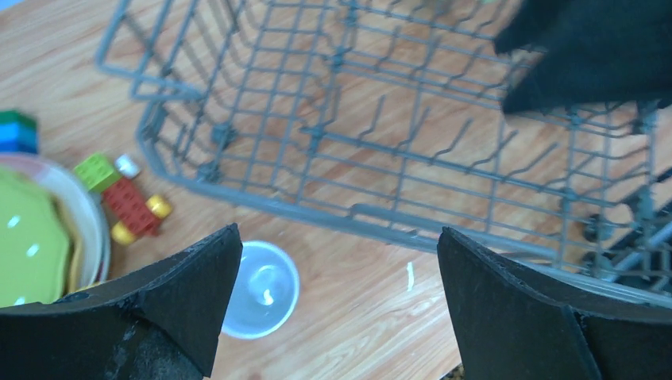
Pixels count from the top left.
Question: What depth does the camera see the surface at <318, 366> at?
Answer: 14.9 inches.

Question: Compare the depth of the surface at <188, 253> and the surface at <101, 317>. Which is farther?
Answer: The surface at <188, 253>.

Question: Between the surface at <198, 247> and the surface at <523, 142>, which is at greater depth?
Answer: The surface at <523, 142>.

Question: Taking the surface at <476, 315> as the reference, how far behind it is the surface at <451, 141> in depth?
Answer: 13.4 inches.

